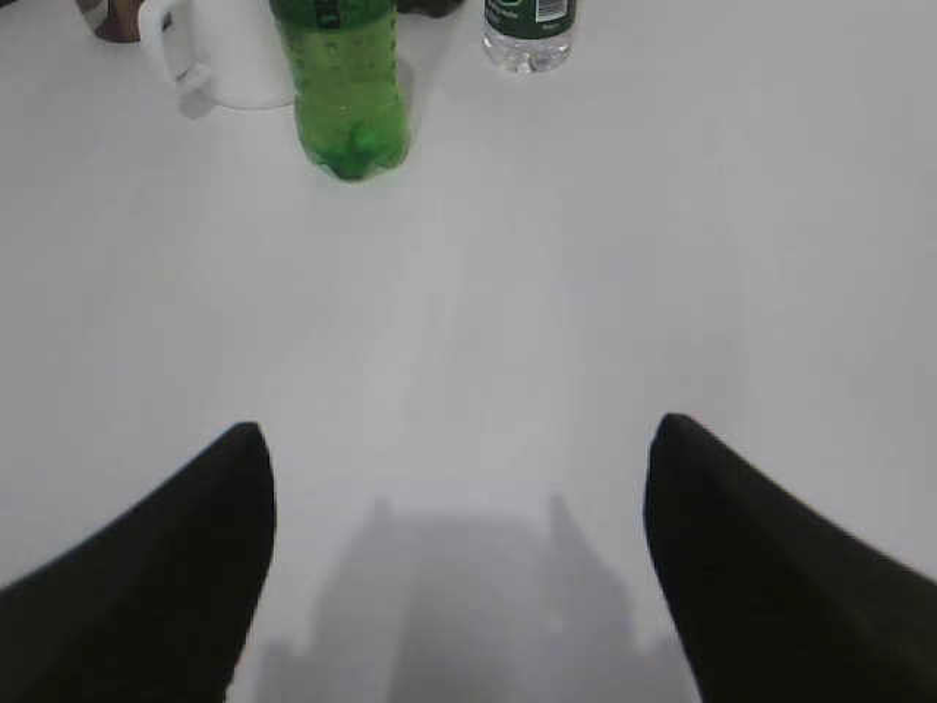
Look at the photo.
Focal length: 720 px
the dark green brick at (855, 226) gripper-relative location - not in view
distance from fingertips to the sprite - 24.5 centimetres
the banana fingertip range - not in view
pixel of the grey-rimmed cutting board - not found
